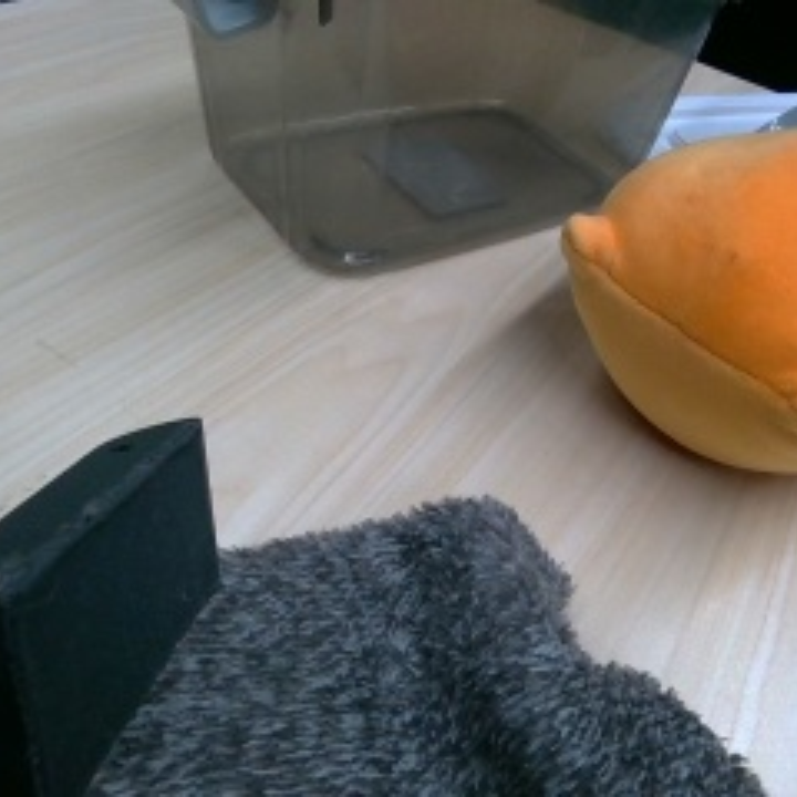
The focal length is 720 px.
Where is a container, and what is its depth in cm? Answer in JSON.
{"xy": [430, 124], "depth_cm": 27.1}
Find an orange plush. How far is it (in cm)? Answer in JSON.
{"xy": [772, 254], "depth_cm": 20.7}
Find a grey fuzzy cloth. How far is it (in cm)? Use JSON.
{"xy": [380, 672], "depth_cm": 17.1}
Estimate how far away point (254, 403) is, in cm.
24.6
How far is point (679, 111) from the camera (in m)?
0.47
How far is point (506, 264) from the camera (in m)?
0.33
